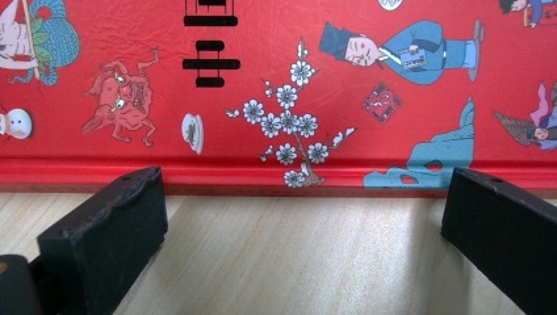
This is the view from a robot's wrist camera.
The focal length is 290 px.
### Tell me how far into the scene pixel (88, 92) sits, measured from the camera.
0.085 meters

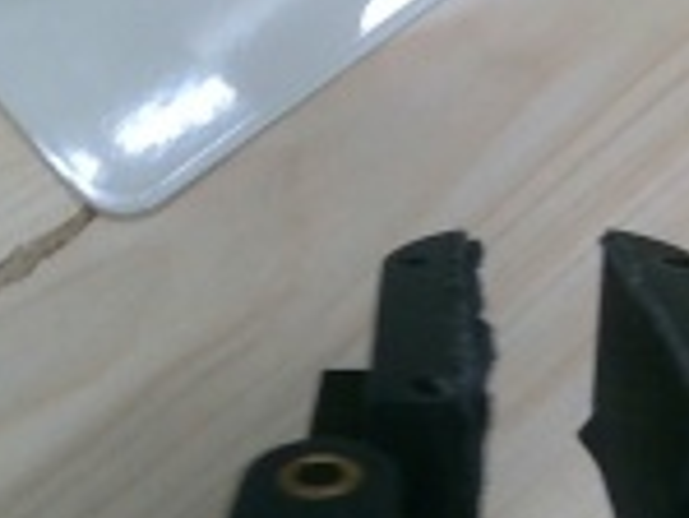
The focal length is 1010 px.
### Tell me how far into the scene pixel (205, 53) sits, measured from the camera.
0.194 meters

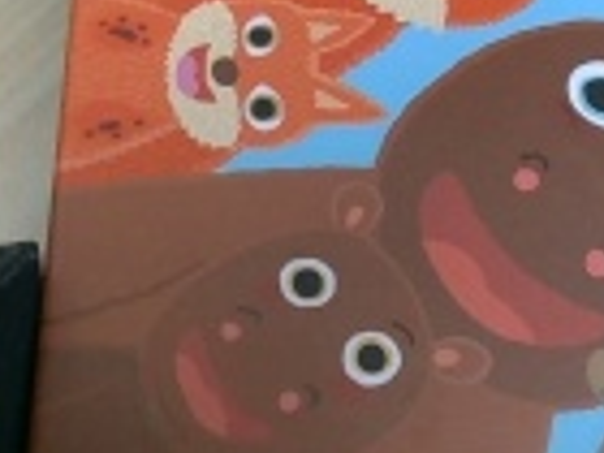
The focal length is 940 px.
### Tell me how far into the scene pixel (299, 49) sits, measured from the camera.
0.099 meters

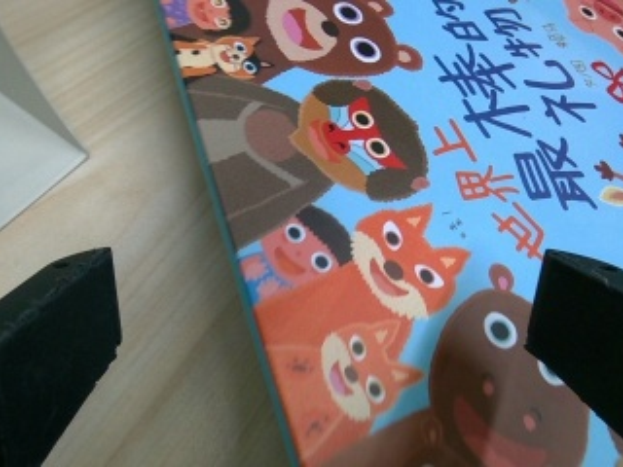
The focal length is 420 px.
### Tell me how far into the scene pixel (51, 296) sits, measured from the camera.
0.060 meters

